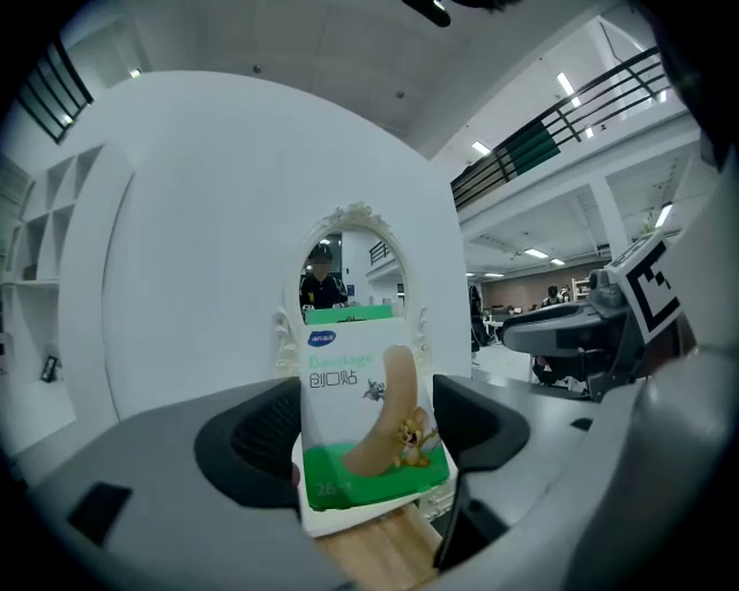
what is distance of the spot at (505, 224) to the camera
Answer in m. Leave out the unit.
2.536
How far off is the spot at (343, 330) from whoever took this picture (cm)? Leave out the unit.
11.9
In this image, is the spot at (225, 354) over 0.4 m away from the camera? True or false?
true
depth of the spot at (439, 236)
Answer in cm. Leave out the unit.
92.7
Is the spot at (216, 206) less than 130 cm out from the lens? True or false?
true
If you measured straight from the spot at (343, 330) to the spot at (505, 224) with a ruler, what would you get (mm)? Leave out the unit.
3666
